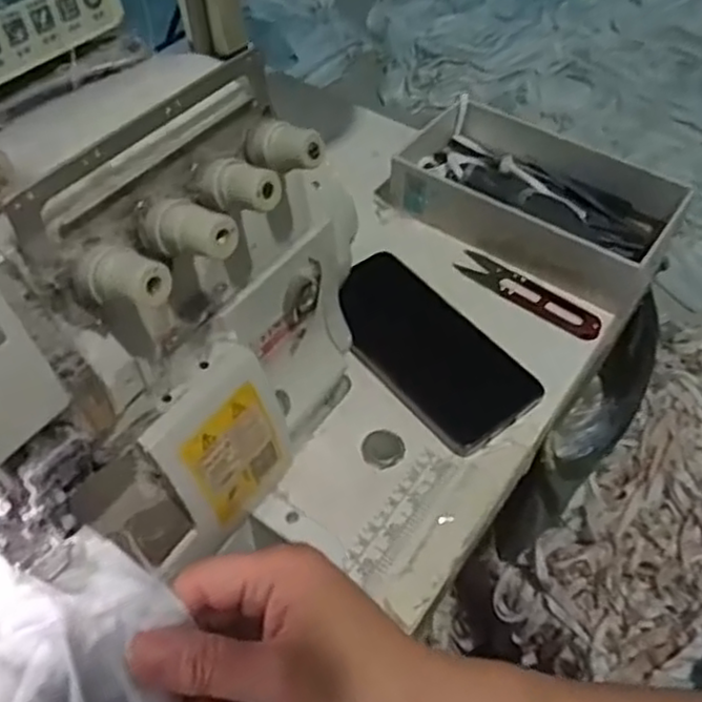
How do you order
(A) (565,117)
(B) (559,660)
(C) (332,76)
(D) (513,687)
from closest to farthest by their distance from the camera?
1. (D) (513,687)
2. (B) (559,660)
3. (A) (565,117)
4. (C) (332,76)

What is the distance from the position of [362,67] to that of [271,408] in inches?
76.78

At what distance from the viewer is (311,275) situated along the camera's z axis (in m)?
0.398

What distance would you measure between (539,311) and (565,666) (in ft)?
1.535

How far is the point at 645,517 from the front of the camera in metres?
0.786

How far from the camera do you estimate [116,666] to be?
278 millimetres

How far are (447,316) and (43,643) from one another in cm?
32.5

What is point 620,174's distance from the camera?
0.560m

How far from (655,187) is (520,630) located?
52.8 cm

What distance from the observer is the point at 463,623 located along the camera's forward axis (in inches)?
39.42

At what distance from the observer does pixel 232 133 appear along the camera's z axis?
0.325 metres

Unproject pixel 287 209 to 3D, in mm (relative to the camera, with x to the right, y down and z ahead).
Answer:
(-32, -72, 370)

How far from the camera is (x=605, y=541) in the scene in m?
0.782

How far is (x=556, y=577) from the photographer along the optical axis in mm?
797

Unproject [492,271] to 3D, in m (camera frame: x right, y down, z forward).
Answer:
(0.108, -0.061, 0.548)

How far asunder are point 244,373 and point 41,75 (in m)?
0.165

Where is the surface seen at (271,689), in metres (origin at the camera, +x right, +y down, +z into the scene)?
(-0.029, 0.124, 0.275)

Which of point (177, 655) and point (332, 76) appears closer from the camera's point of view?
point (177, 655)

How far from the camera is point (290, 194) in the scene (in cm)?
37.1

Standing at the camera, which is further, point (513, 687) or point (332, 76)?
point (332, 76)

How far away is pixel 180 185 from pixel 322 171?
0.155 metres

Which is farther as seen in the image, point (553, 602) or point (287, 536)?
point (553, 602)

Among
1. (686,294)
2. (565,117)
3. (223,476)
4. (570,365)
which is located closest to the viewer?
(223,476)
